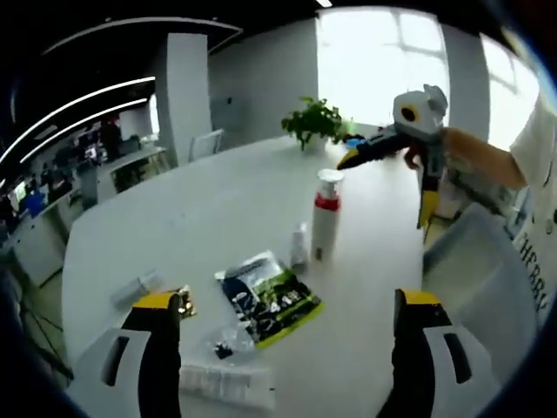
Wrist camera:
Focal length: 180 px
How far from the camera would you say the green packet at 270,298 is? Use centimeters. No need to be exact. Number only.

26

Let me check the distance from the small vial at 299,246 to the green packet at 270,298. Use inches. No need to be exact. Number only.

4

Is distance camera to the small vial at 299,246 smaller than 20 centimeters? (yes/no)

no

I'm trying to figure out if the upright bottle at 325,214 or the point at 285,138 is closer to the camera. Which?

upright bottle at 325,214

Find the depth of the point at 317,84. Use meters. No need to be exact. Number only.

2.09

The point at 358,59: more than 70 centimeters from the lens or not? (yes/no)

yes

